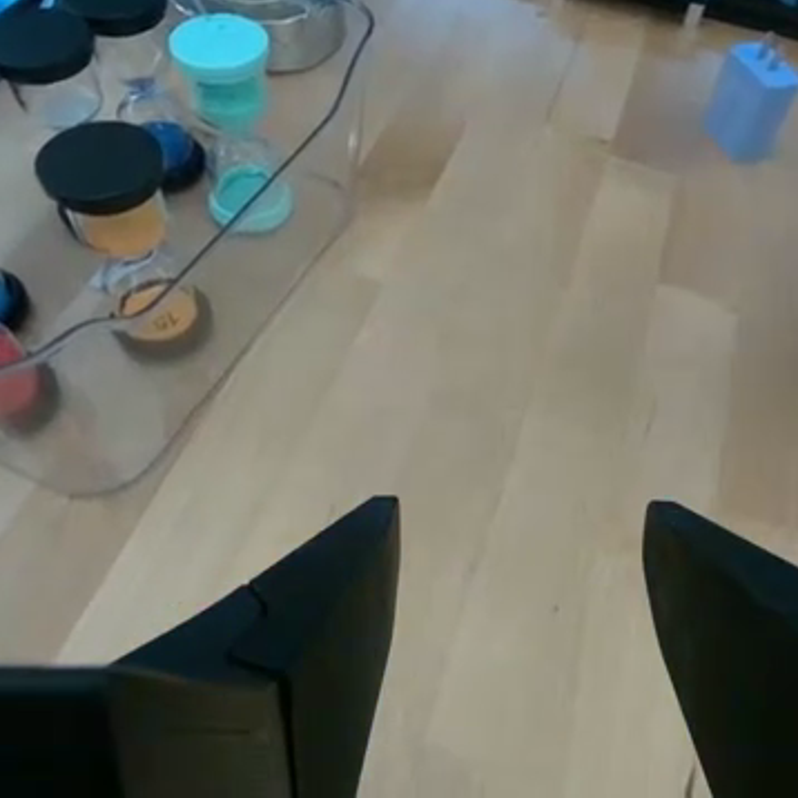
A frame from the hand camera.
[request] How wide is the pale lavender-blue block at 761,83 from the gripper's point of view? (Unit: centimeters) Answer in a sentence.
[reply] That'd be about 4.7 cm.
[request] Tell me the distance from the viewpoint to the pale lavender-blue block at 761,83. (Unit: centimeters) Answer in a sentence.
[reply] It's roughly 42.7 cm from the lens.
